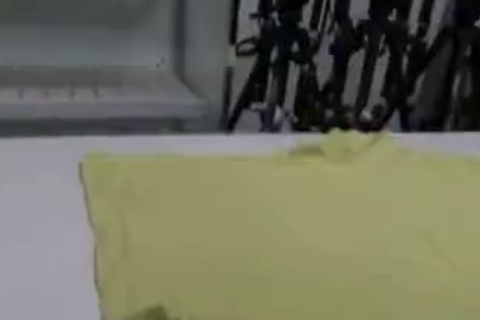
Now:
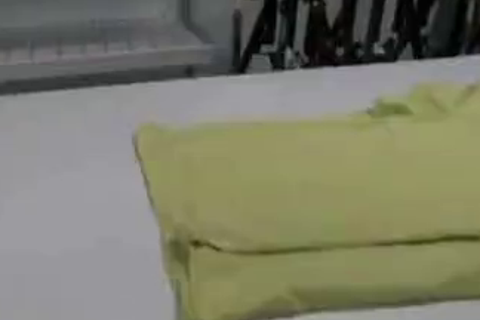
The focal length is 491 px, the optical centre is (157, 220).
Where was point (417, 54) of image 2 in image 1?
[403, 121]
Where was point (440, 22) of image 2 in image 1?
[427, 93]
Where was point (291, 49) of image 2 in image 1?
[280, 108]
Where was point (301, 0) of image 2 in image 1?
[292, 62]
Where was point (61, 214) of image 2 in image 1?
[18, 276]
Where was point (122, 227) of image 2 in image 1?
[82, 297]
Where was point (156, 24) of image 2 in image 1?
[149, 75]
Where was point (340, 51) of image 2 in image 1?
[329, 112]
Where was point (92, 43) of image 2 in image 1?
[83, 88]
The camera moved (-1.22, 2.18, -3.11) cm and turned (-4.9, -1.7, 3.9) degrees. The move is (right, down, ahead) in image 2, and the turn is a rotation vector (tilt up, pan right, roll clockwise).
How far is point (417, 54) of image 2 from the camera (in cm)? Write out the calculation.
Same point in image 1: (403, 121)
Lens distortion: small
With the camera's turn undone = (403, 121) rotated by (4.9, 1.7, -3.9) degrees = (418, 57)
Parallax in y = 57 - 54 = 3 px, too small to triangulate
Depth ≈ 143.5 cm
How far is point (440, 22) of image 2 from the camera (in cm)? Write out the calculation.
Same point in image 1: (427, 93)
Lens distortion: small
With the camera's turn undone = (427, 93) rotated by (4.9, 1.7, -3.9) degrees = (443, 25)
Parallax in x = 443 - 440 = 3 px, too small to triangulate
Depth ≈ 147.5 cm
